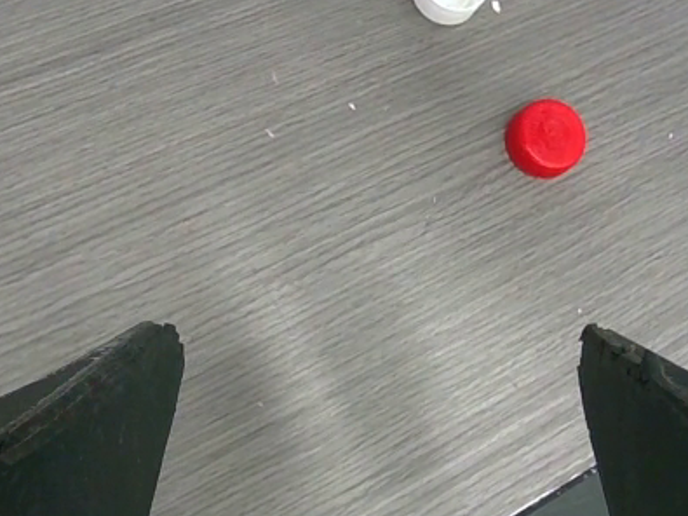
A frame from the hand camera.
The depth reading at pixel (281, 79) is 10.6 inches.
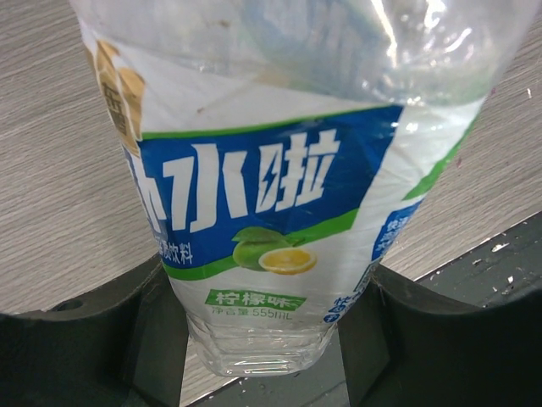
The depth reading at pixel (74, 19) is 9.1 inches.
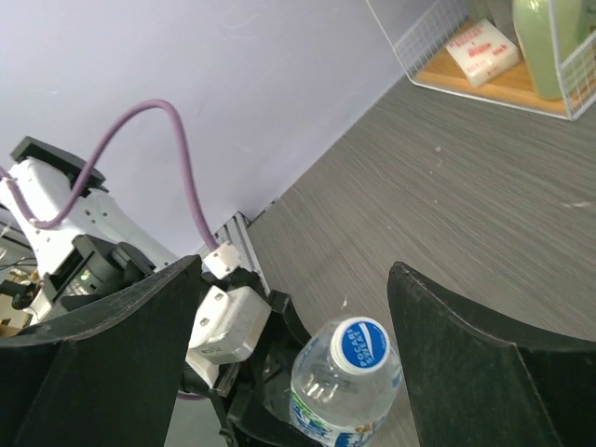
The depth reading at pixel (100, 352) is 3.0 inches.
